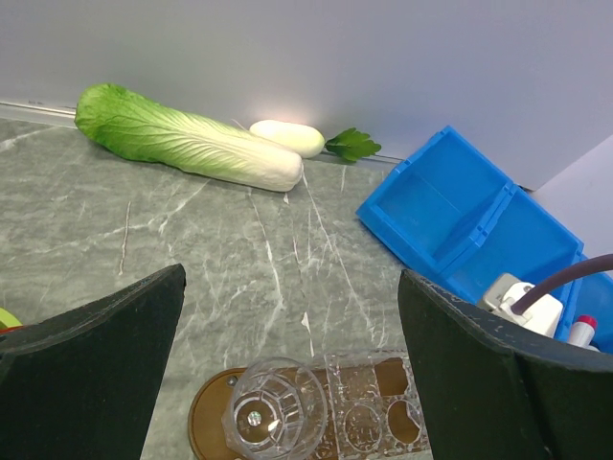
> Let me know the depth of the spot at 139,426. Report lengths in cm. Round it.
11 centimeters
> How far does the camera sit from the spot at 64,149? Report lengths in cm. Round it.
49 centimeters
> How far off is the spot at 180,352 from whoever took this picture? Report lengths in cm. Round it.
41 centimeters
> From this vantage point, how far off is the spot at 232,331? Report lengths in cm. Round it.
45 centimeters
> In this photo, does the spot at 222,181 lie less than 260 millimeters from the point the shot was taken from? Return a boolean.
False
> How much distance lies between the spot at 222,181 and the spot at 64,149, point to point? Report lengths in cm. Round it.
21 centimeters
